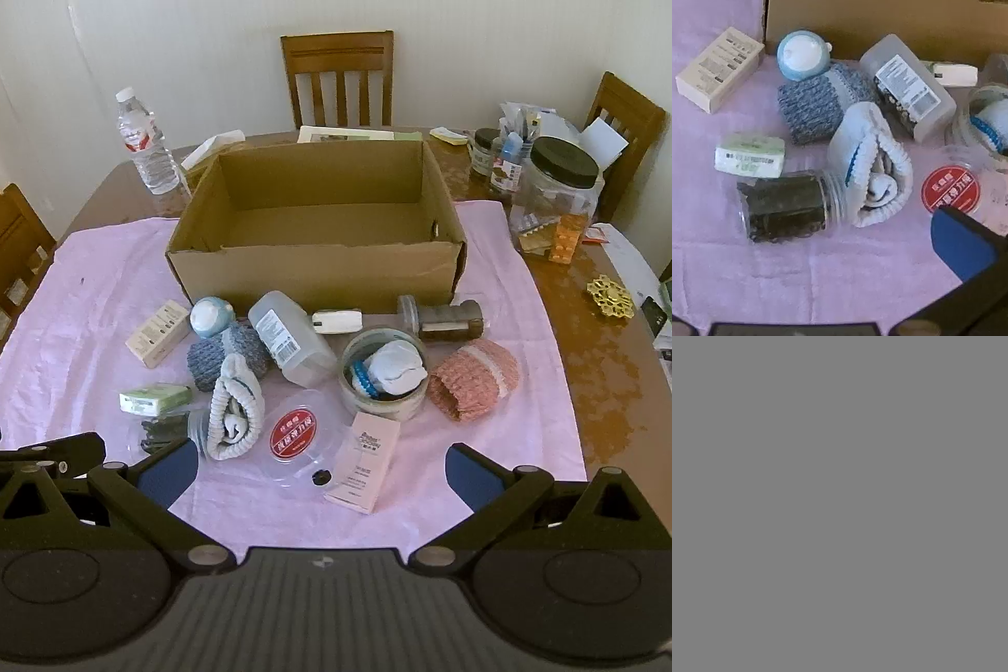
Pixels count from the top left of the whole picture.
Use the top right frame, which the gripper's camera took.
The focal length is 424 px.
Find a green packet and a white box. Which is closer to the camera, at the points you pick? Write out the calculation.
Green packet: at (751, 155), depth ≈ 28.4 cm
White box: at (719, 77), depth ≈ 35.8 cm
Comparison: 28.4 < 35.8
Closer to the camera: green packet
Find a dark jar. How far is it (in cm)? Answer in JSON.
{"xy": [788, 206], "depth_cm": 28.5}
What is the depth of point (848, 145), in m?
0.31
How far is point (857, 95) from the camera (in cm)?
34.0
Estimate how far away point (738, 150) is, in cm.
28.5
